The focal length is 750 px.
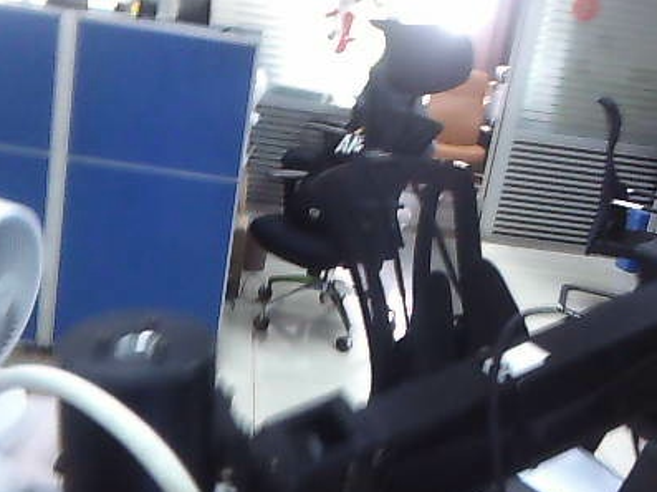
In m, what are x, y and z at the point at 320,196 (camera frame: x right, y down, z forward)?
(-0.015, -0.092, 1.392)

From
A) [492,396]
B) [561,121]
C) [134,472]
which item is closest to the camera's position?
[134,472]

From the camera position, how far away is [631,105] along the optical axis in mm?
4347

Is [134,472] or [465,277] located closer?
[134,472]

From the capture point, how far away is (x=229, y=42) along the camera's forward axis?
7.070 ft

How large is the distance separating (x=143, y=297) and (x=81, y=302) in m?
0.187

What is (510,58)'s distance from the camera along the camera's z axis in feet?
13.934

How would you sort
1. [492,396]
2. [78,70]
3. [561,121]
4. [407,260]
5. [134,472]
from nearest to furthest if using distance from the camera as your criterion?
[134,472]
[492,396]
[407,260]
[78,70]
[561,121]

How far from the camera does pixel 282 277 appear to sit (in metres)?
3.230

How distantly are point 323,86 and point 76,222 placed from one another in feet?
6.530

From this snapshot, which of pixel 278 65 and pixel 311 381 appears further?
pixel 278 65

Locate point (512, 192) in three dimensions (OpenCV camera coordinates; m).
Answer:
(1.049, -0.306, 4.390)

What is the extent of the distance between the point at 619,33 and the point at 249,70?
9.391 feet

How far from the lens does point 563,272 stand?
13.405ft

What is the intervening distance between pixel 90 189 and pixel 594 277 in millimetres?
2822

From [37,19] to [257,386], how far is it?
4.396 feet

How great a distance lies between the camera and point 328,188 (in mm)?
1380

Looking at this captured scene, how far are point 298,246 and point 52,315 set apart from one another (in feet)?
2.900

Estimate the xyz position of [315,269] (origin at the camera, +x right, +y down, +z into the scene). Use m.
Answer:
(-0.048, 0.084, 2.719)

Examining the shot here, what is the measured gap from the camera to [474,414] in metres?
0.338

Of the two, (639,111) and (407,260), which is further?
(639,111)

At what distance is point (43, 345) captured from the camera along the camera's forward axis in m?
2.305

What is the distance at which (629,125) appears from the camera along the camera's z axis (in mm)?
4367
